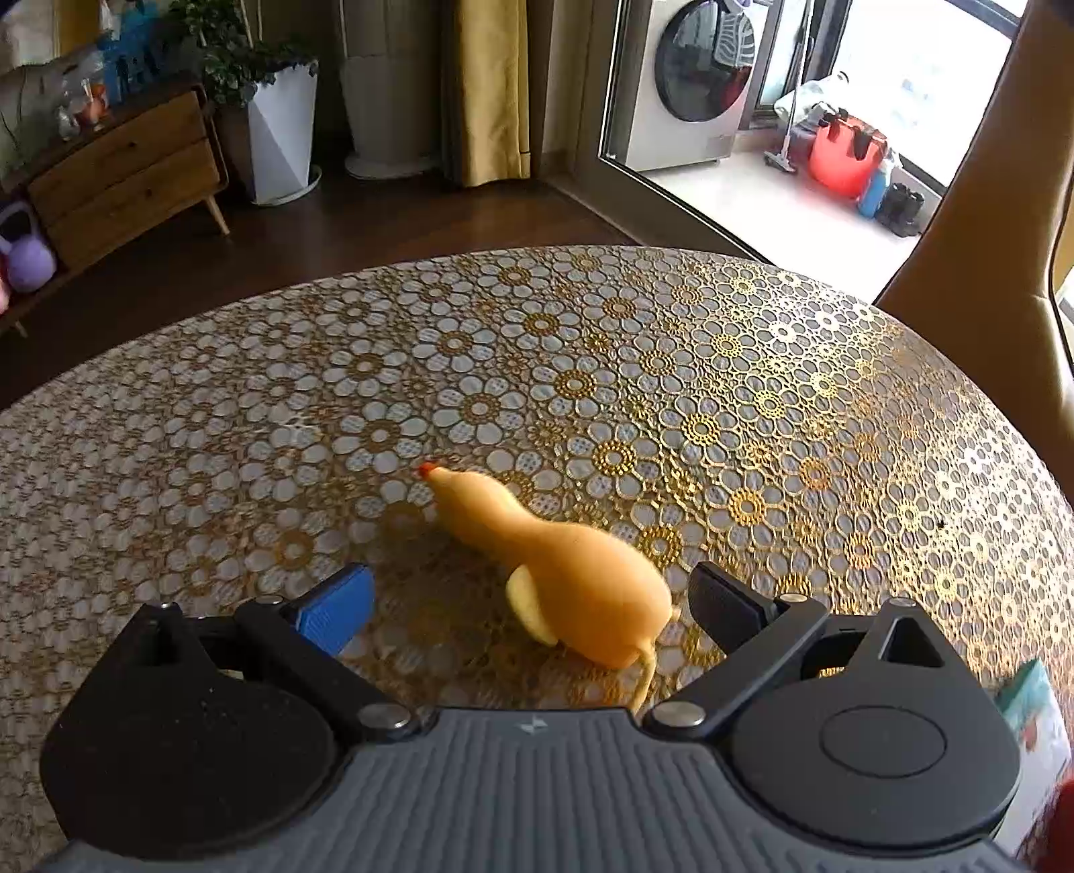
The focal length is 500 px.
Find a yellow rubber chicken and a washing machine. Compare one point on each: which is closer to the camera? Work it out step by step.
Yellow rubber chicken: at (571, 565), depth ≈ 16.9 cm
Washing machine: at (699, 74), depth ≈ 120.1 cm
Comparison: 16.9 < 120.1
Closer: yellow rubber chicken
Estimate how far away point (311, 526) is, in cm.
20.5
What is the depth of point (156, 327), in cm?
93.3
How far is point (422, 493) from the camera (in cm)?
21.7
